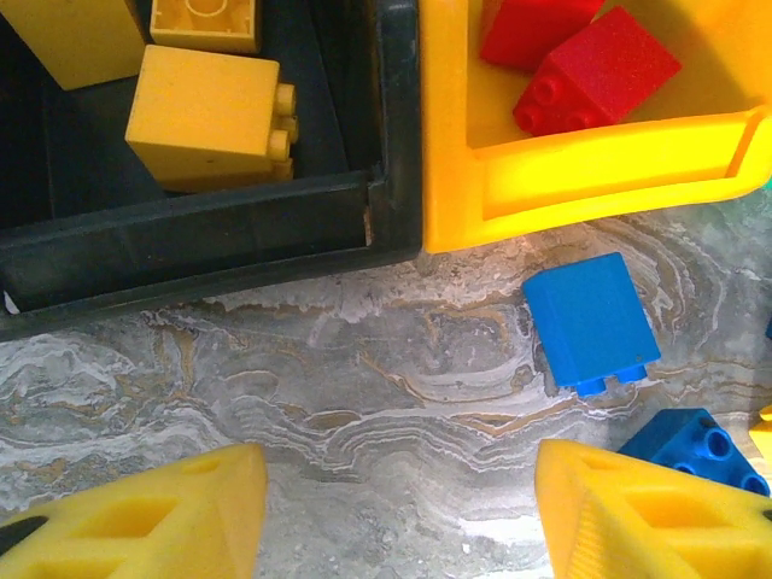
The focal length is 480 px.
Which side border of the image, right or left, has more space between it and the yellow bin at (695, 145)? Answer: left
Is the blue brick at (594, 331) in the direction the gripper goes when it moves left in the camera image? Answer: no
